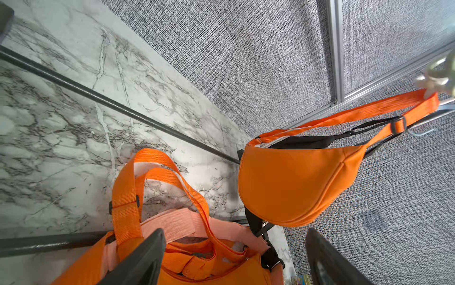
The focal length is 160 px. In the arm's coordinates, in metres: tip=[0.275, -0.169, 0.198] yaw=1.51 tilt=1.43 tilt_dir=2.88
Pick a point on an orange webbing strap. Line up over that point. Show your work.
Orange webbing strap: pixel (86, 272)
Where the gripper would land: (86, 280)
Offset right in the picture: about -0.021 m
Offset up in the picture: about -0.003 m
Picture right, in the arm's axes = (cos(yaw), sin(yaw)) = (cos(1.51), sin(1.51)) = (0.061, 0.998)
Picture up, in the arm's axes = (-sin(yaw), cos(yaw)) = (-0.998, 0.061)
Move = offset right * picture right + offset up * picture up = -0.021 * (0.061, 0.998) + (-0.003) * (-0.998, 0.061) = (0.002, -0.021) m
Target = tip + move = (0.275, -0.169) + (0.002, -0.021) = (0.277, -0.190) m
Distance to move = sqrt(0.002^2 + (-0.021)^2) = 0.021 m
Lined up before moving (within 0.02 m)? 0.021 >= 0.02, so no
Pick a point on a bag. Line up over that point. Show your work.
Bag: pixel (294, 175)
Where the gripper would land: (86, 280)
Offset right in the picture: about 0.143 m
Offset up in the picture: about 0.126 m
Picture right, in the arm's axes = (cos(yaw), sin(yaw)) = (cos(1.51), sin(1.51)) = (0.061, 0.998)
Picture up, in the arm's axes = (-sin(yaw), cos(yaw)) = (-0.998, 0.061)
Move = offset right * picture right + offset up * picture up = 0.143 * (0.061, 0.998) + 0.126 * (-0.998, 0.061) = (-0.117, 0.150) m
Target = tip + move = (0.275, -0.169) + (-0.117, 0.150) = (0.158, -0.019) m
Distance to move = sqrt((-0.117)^2 + 0.150^2) = 0.190 m
Lined up before moving (within 0.02 m)? 0.190 >= 0.02, so no
